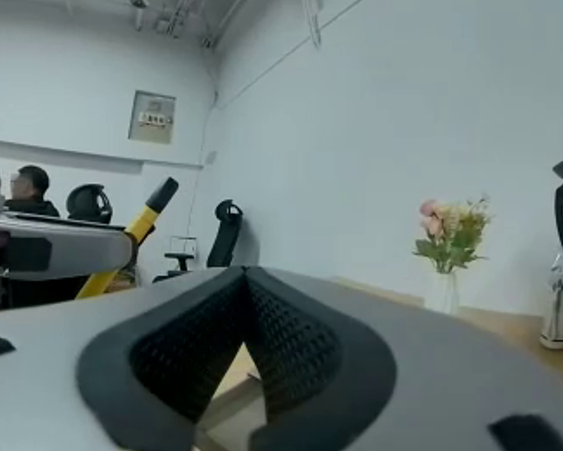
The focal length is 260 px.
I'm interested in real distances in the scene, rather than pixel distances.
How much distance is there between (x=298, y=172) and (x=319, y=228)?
0.354 m

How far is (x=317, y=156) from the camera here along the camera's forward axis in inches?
54.26

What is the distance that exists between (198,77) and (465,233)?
3.029 metres

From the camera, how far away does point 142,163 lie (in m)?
2.431

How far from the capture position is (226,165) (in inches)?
92.79

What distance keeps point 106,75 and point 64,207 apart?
4.698 ft

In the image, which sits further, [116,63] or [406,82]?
[116,63]

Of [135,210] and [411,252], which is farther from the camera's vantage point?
[135,210]

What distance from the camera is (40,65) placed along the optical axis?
1620mm

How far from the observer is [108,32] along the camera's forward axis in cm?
193.0

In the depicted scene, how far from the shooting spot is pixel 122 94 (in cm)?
216.1

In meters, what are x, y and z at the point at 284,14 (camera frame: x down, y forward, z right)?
(-1.523, 1.510, 0.063)

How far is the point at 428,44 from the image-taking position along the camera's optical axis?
2.603 ft

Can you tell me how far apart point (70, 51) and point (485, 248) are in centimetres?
348.8

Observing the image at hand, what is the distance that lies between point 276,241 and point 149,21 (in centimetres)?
279.0

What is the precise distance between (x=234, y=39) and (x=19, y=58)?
233.3cm

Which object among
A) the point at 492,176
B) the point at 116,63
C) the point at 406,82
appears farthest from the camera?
the point at 116,63

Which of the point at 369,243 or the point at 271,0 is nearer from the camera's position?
the point at 369,243

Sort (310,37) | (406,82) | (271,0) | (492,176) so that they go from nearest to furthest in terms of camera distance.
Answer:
(492,176) < (406,82) < (310,37) < (271,0)

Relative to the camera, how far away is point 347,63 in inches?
44.88

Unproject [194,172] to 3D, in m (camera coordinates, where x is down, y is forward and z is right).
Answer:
(-0.552, 2.733, -0.951)

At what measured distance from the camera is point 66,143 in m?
1.943

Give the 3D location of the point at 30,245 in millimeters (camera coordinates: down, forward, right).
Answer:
(22, 116, -141)
